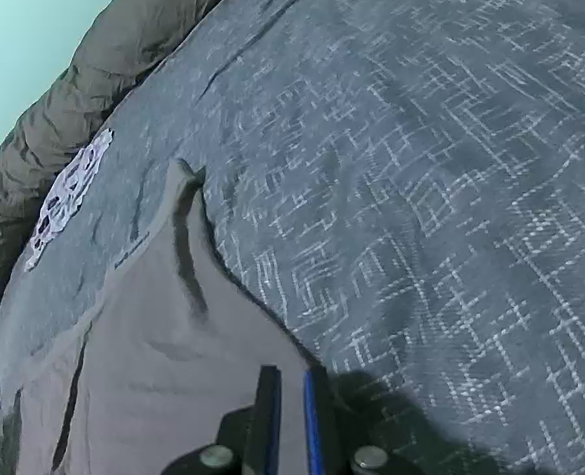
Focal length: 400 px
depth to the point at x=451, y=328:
11.1 cm.
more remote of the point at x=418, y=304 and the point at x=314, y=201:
The point at x=314, y=201.
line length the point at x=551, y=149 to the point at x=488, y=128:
2.7 cm.
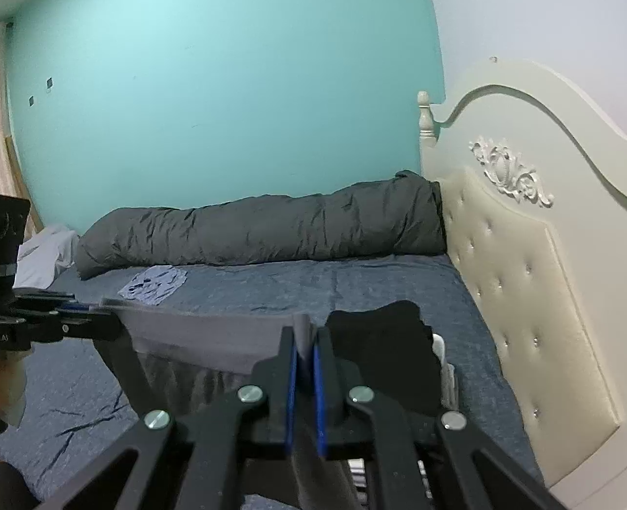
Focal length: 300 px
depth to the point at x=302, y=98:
120.4 cm.
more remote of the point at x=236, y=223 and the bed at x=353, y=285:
The point at x=236, y=223.
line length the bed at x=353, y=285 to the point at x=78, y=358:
99.5 cm.
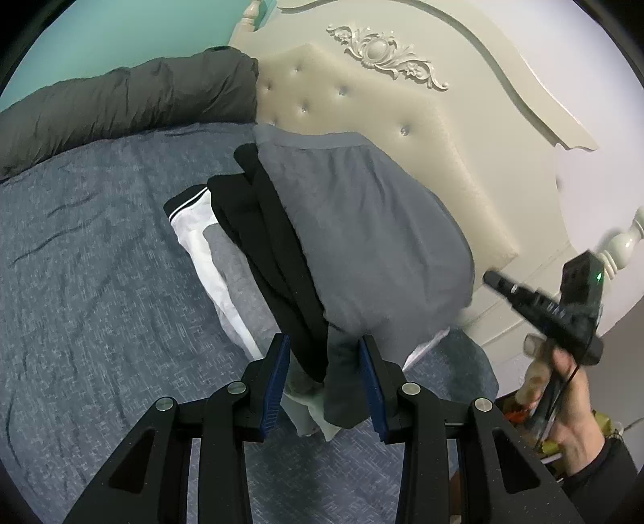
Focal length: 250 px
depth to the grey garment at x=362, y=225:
16.8 cm.
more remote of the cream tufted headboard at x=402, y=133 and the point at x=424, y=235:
The cream tufted headboard at x=402, y=133.
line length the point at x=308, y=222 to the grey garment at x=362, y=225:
4.0 cm.
